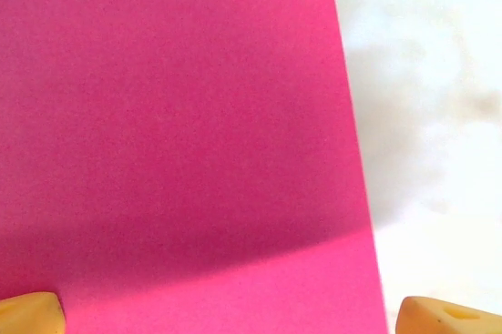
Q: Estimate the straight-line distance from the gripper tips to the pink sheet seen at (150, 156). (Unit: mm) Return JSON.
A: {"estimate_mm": 45}
